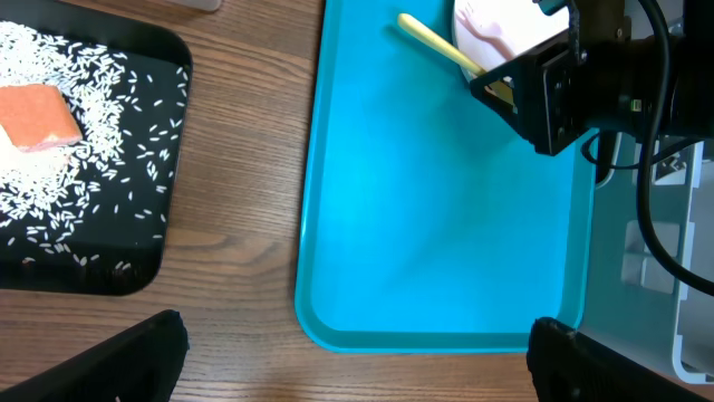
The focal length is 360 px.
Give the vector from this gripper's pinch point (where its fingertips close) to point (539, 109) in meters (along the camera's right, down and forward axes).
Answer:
(0.122, -0.095, 0.145)

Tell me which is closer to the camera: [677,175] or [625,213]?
[677,175]

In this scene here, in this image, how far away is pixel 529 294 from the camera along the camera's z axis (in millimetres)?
377

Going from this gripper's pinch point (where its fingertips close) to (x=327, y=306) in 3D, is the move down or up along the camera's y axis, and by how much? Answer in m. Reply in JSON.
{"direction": "down", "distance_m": 0.058}

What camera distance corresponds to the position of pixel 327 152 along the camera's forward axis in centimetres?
31.8

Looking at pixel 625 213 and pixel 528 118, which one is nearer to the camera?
pixel 528 118

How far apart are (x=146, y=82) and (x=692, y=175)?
0.456 meters

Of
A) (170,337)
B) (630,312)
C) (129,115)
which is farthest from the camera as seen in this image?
(630,312)

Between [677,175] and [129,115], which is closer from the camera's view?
[129,115]

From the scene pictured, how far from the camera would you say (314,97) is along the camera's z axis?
31.7 cm

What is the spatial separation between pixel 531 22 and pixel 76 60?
410 mm

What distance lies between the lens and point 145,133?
0.278 m

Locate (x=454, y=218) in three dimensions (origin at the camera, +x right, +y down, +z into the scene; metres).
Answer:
(0.094, 0.016, 0.353)

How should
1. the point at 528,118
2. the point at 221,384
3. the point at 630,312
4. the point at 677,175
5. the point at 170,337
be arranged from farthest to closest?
the point at 630,312, the point at 677,175, the point at 221,384, the point at 528,118, the point at 170,337

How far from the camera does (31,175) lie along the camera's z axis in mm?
258

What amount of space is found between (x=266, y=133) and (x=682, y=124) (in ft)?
0.914

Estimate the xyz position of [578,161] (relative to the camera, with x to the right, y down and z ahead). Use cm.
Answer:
(23.9, -4.4, 39.1)

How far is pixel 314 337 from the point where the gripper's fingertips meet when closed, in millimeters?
228

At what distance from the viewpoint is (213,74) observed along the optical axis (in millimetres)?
294

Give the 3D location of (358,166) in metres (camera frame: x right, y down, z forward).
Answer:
(0.000, -0.032, 0.326)

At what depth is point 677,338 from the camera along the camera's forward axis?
1.002 ft

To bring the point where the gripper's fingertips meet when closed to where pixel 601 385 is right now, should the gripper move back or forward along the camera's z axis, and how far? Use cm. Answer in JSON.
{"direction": "back", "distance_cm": 2.7}

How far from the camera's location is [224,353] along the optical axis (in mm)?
298

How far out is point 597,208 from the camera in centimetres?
38.5

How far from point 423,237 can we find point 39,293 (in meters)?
0.308

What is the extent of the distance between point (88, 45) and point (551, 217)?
44.5 centimetres

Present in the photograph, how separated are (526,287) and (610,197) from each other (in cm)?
12.8
